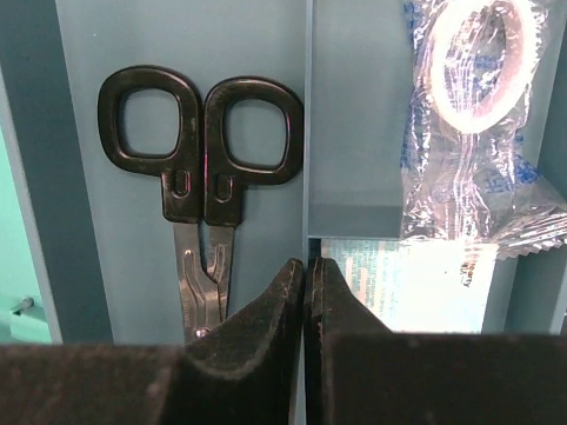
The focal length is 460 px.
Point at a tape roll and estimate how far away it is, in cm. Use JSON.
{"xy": [471, 119], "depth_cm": 12.7}
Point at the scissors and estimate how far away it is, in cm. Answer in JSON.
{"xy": [205, 186], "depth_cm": 14.5}
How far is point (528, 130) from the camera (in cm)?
13.9
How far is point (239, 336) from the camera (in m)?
0.083
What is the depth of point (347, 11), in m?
0.126
